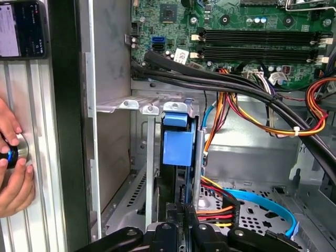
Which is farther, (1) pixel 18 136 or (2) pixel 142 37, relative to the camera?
(1) pixel 18 136

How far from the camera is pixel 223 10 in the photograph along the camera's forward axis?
10.05 inches

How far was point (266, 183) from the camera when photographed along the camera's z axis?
31.5 centimetres

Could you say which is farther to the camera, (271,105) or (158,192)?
(271,105)

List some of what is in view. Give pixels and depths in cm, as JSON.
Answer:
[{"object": "disk", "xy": [178, 142], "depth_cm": 15.4}]

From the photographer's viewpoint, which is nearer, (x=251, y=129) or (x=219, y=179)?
(x=251, y=129)

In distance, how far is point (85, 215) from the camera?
0.527 ft

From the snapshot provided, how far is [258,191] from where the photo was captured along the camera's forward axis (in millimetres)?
306

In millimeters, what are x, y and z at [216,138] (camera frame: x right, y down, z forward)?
(72, 15, 311)

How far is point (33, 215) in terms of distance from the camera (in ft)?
1.27

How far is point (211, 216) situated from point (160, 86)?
0.620ft

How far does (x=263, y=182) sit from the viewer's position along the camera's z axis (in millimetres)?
316

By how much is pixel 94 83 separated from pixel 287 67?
233mm

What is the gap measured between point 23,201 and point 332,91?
0.50m

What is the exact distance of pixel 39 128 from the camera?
34.8cm

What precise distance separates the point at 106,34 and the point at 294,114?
20.7 cm

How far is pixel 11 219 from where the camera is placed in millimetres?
395

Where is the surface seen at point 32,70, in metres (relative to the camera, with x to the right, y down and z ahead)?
(-0.216, -0.091, 0.327)
